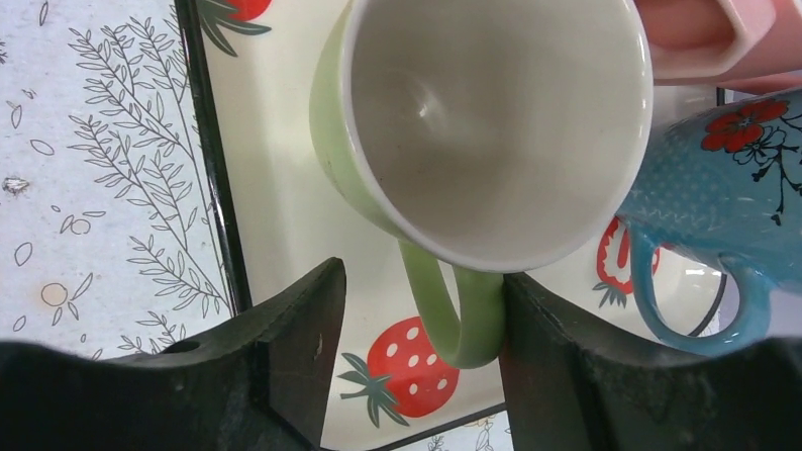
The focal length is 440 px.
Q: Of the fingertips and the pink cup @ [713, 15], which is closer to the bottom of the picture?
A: The fingertips are closer to the bottom edge than the pink cup @ [713, 15].
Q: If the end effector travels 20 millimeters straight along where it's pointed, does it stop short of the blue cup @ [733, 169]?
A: Yep.
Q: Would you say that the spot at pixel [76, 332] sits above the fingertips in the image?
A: Nope.
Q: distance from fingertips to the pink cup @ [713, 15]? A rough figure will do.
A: Looks like 124 millimeters.
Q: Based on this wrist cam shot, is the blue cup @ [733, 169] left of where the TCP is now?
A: Nope.
